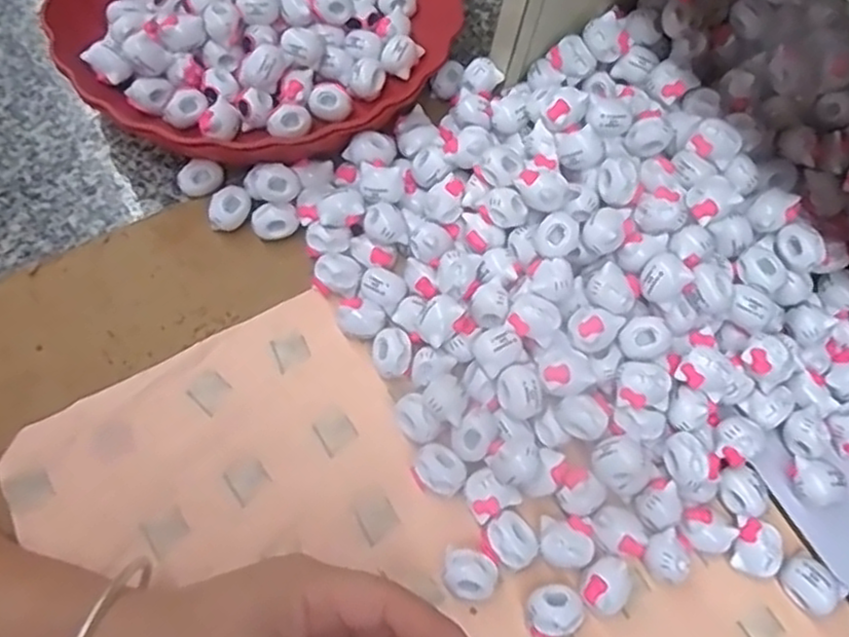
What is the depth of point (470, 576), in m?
0.31
